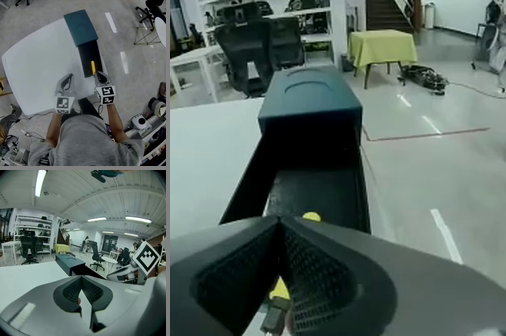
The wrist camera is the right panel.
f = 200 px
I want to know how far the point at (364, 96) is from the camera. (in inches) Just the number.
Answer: 90.9
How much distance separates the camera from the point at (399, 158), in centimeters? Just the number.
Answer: 154.5
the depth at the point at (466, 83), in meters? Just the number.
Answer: 2.581
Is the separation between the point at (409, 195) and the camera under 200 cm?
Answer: Yes
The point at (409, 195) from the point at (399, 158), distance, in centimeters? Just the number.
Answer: 34.1
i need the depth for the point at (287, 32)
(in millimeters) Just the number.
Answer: 1861
